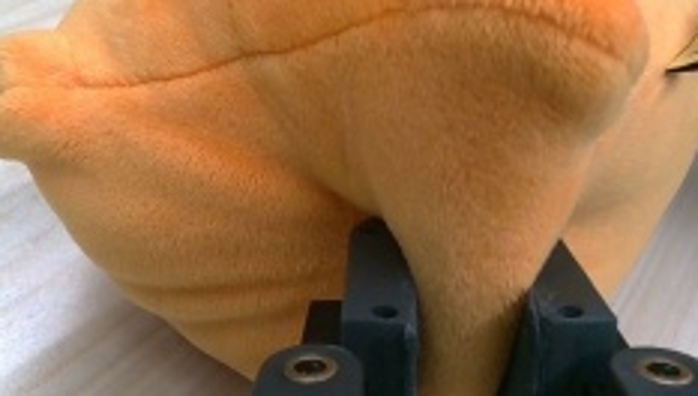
Query: How far is the surface at x=459, y=73 from where the picture was taken?
Result: Approximately 71 mm
Query: How far is the surface at x=319, y=133 from where the picture was taken?
Result: Approximately 93 mm
Query: How far is the surface at x=618, y=61 from where the picture was taken?
Result: Approximately 68 mm
